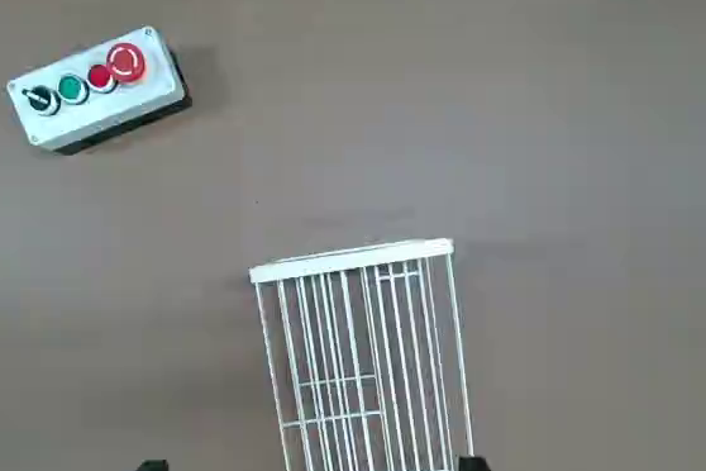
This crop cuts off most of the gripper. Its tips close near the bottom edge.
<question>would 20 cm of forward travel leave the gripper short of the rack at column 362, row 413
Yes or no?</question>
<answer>yes</answer>
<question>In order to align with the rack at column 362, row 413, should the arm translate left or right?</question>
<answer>right</answer>
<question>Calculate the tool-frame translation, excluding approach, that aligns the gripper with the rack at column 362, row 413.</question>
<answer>right: 2.5 cm; down: 12.3 cm</answer>
